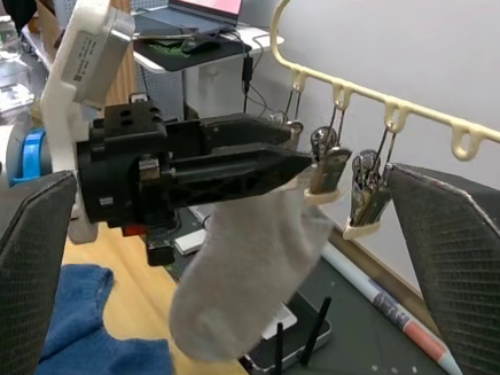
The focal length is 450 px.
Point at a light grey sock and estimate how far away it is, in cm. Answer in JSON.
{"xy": [264, 244], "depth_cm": 29.0}
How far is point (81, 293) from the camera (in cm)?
41.6
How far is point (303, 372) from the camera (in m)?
1.010
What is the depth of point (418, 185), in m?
0.093
